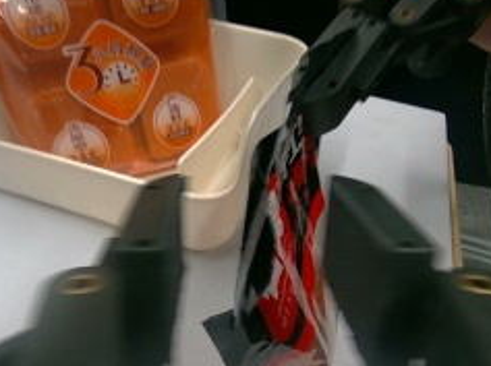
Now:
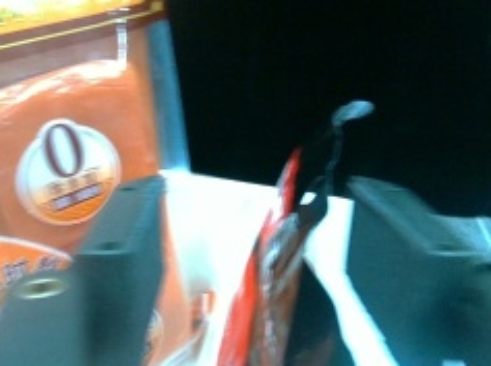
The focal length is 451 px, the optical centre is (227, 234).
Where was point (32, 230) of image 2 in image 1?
[127, 23]
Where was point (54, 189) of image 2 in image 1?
[141, 0]
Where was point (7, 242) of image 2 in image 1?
[113, 28]
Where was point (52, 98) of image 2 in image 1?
out of view
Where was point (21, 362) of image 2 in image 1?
on the gripper
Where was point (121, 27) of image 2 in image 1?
out of view
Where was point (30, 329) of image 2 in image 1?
on the gripper
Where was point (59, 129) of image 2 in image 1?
out of view
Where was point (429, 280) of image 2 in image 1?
on the gripper
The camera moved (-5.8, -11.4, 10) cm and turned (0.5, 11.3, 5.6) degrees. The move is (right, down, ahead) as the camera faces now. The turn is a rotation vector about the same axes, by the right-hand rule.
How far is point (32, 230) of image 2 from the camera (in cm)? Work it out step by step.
In image 1: (127, 23)
Lens distortion: small
Without the rotation = (127, 23) rotated by (-0.5, -11.3, -5.6) degrees = (7, 29)
Disparity in y = 29 - 230 = -201 px
Pixels from centre = 29 - 234 = -205 px
Depth = (focal length · move down - pixels from centre · move ahead) / disparity = (451 · (-11.4) - (-205) · 10) / (-201) = (-5141.4 - (-2050)) / (-201) = -3091.4 / (-201) = 15.4 cm
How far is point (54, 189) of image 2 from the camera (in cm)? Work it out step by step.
In image 1: (141, 0)
Lens distortion: small
Without the rotation = (141, 0) rotated by (-0.5, -11.3, -5.6) degrees = (20, 4)
Disparity in y = 4 - 189 = -185 px
Pixels from centre = 4 - 234 = -230 px
Depth = (focal length · move down - pixels from centre · move ahead) / disparity = (451 · (-11.4) - (-230) · 10) / (-185) = (-5141.4 - (-2300)) / (-185) = -2841.4 / (-185) = 15.4 cm
